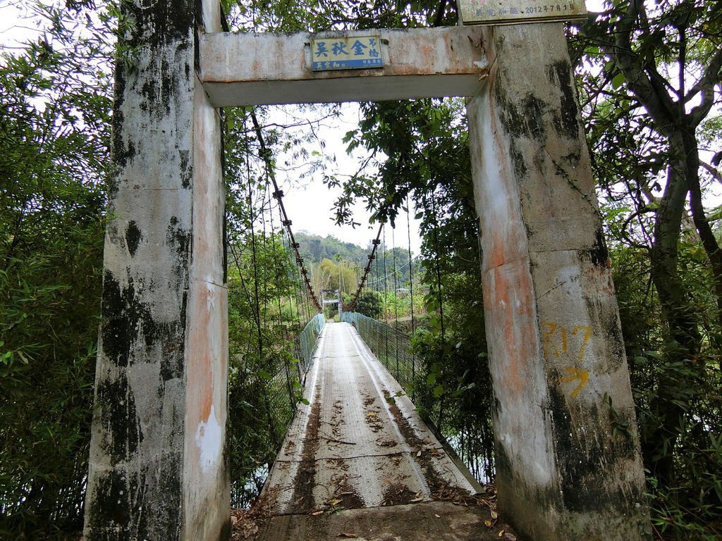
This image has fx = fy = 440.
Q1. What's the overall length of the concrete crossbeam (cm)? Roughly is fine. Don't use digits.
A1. two hundred five centimetres

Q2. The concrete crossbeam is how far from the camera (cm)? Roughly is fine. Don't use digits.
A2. three hundred twenty centimetres

